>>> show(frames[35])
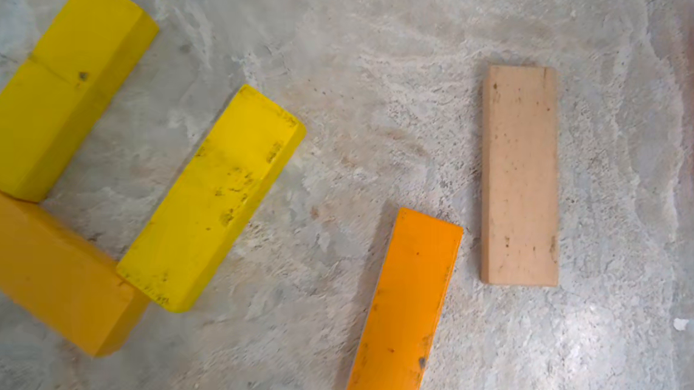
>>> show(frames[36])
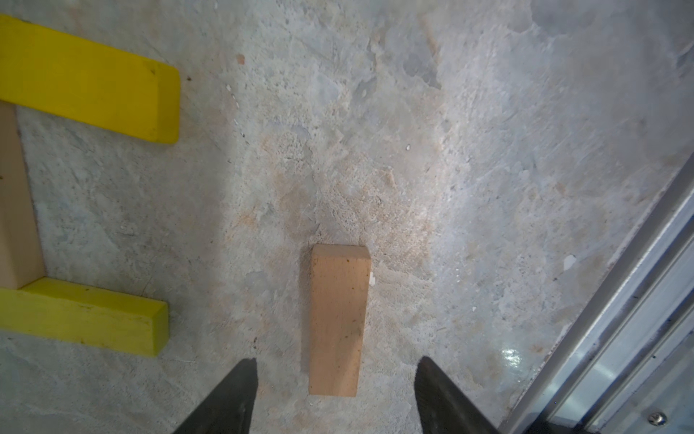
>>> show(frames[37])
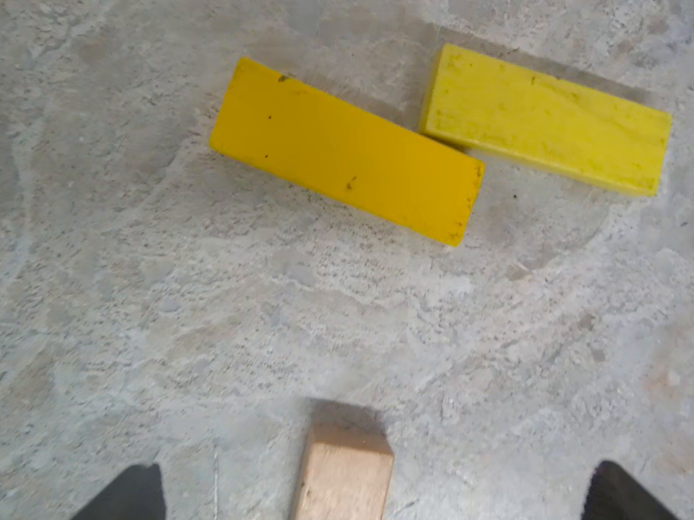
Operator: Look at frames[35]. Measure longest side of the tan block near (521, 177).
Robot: 8.7 cm.
